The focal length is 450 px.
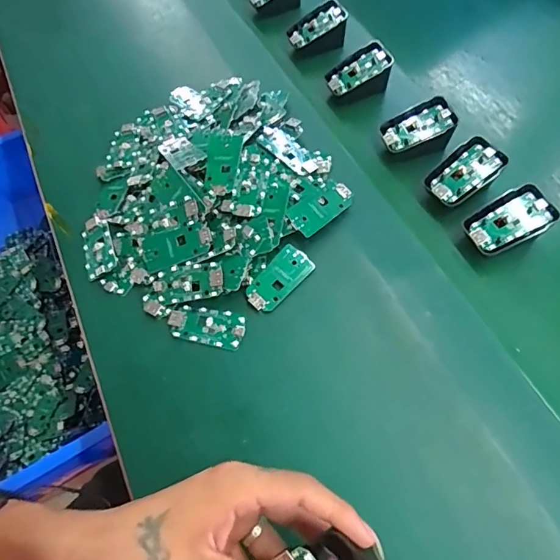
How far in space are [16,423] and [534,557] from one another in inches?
27.53

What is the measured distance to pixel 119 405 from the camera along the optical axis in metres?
0.351

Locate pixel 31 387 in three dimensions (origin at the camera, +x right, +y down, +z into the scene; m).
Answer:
(-0.394, 0.171, 0.716)

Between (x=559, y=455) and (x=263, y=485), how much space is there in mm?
221

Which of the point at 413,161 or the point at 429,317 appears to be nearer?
the point at 429,317

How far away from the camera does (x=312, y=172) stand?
0.427m

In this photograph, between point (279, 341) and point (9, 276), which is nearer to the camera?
point (279, 341)

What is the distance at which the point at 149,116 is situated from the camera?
1.611 ft

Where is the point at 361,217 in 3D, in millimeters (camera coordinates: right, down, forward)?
(74, -57, 413)

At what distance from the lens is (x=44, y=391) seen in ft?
2.348

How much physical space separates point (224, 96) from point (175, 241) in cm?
19.7

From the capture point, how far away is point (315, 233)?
40.5 centimetres

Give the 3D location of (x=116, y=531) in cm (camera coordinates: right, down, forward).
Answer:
(-8.1, 12.5, 22.4)

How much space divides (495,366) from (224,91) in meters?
0.384

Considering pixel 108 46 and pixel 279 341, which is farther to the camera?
pixel 108 46

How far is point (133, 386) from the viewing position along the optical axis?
1.173ft

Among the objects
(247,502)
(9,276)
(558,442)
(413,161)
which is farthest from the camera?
(9,276)

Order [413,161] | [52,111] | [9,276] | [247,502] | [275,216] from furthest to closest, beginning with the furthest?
1. [9,276]
2. [52,111]
3. [413,161]
4. [275,216]
5. [247,502]

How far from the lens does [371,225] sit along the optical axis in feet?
1.339

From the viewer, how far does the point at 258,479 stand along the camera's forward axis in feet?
0.772

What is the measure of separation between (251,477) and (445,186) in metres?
0.304

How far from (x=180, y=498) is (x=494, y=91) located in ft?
1.665

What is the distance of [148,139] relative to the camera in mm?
470
